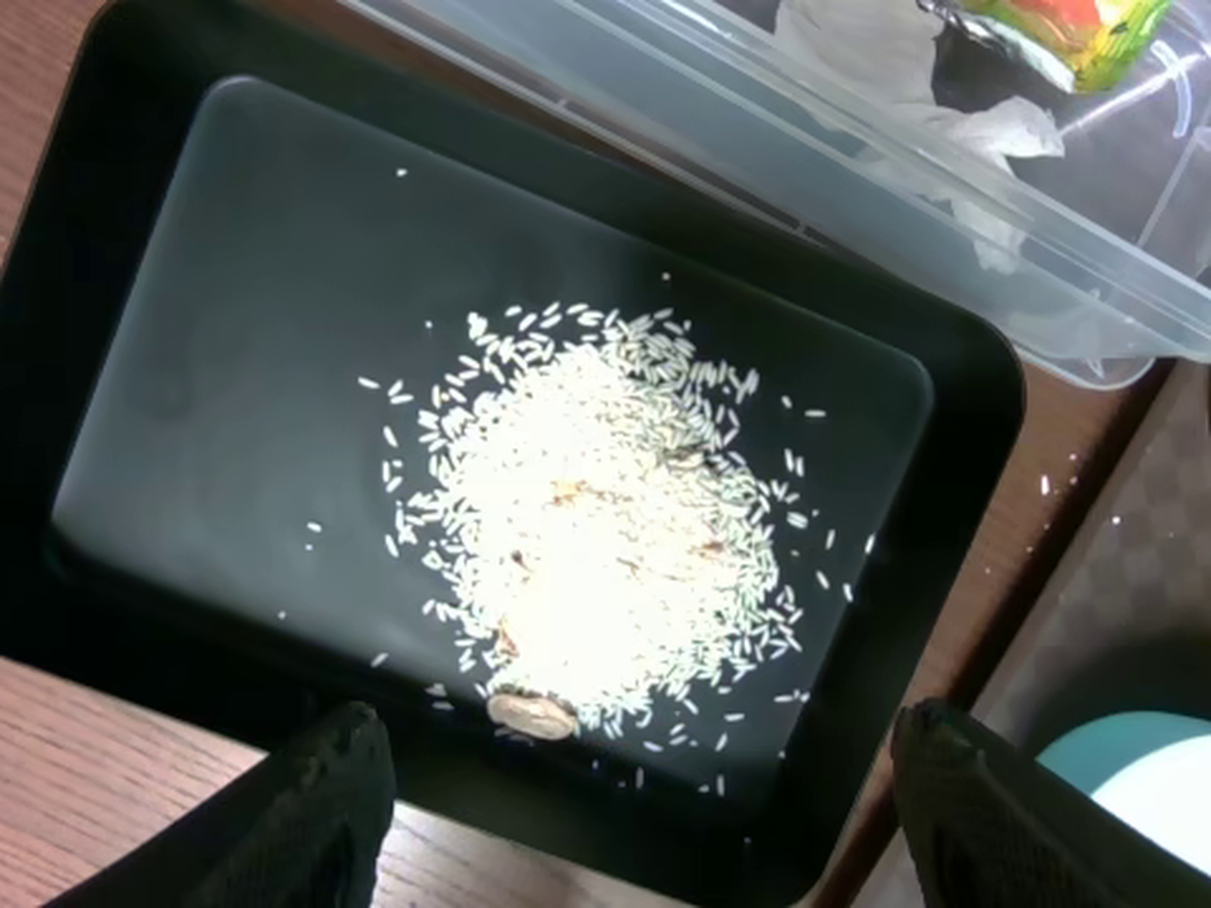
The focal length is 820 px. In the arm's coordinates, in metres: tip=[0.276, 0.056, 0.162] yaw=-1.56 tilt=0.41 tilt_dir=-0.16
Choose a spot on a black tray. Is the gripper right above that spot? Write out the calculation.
Black tray: pixel (117, 427)
Where the gripper would land: (595, 532)
Offset right in the image ≈ -0.150 m
Offset up in the image ≈ 0.032 m
Image right, in the arm's axes = (cos(yaw), sin(yaw)) = (cos(-1.56), sin(-1.56)) = (0.011, -1.000)
Image up, in the arm's axes = (-sin(yaw), cos(yaw)) = (1.000, 0.011)
Move = offset right × image right + offset up × image up = -0.150 × (0.011, -1.000) + 0.032 × (1.000, 0.011) = (0.030, 0.150) m
New position = tip + move = (0.276, 0.056) + (0.030, 0.150) = (0.306, 0.206) m
Length of the move = √(0.030² + 0.150²) = 0.153 m
Lined up (within 0.02 m)? 0.153 ≥ 0.02, so no
